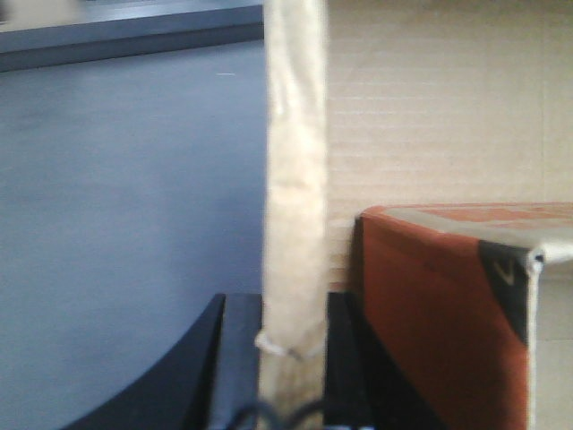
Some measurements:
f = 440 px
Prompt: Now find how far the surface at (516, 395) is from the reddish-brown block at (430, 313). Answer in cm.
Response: Roughly 3.4 cm.

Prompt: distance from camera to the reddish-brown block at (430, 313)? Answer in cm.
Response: Roughly 13.1 cm.

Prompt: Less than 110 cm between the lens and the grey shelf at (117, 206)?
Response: yes

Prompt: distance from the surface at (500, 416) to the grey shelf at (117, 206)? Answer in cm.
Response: roughly 52.8 cm

